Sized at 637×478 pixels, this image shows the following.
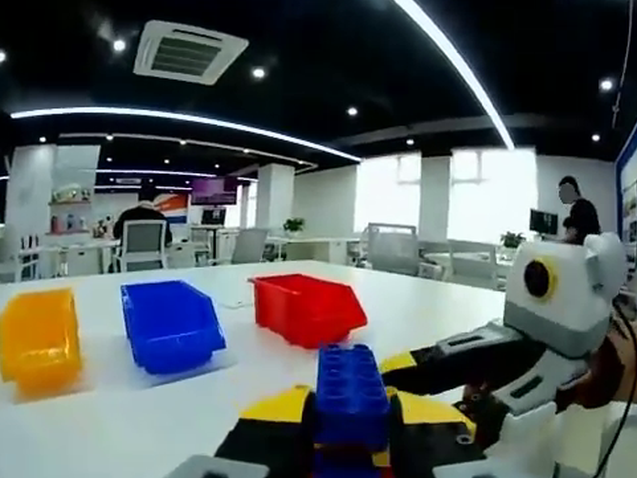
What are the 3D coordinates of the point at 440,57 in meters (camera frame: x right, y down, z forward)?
(1.223, -1.981, 2.311)

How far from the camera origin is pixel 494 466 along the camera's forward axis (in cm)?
4.0

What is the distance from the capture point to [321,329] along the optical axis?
369 millimetres

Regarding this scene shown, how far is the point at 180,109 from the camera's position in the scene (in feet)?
11.45

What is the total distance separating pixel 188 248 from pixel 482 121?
442.1 centimetres

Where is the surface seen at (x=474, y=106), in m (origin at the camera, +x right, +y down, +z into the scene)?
(2.150, -1.959, 3.207)

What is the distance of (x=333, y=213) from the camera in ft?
19.09

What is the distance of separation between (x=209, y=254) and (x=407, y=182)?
3744mm

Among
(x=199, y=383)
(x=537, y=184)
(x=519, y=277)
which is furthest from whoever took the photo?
(x=537, y=184)

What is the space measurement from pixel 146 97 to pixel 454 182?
16.855ft

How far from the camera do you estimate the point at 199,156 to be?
5413 mm

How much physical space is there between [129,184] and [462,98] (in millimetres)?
6530

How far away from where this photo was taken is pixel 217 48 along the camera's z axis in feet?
6.16

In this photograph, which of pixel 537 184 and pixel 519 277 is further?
pixel 537 184

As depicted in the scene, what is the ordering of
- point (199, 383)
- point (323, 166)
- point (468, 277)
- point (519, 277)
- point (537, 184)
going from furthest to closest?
point (323, 166)
point (537, 184)
point (468, 277)
point (199, 383)
point (519, 277)

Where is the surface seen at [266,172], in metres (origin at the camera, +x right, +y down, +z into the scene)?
(-1.082, -1.385, 5.656)

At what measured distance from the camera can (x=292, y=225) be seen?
4.72 meters

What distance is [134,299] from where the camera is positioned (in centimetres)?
35.5

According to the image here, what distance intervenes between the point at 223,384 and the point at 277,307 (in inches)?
6.51

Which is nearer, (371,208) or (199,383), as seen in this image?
(199,383)

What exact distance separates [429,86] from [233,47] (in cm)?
238.4

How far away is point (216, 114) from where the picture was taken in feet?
12.80

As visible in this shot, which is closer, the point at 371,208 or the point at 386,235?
the point at 386,235
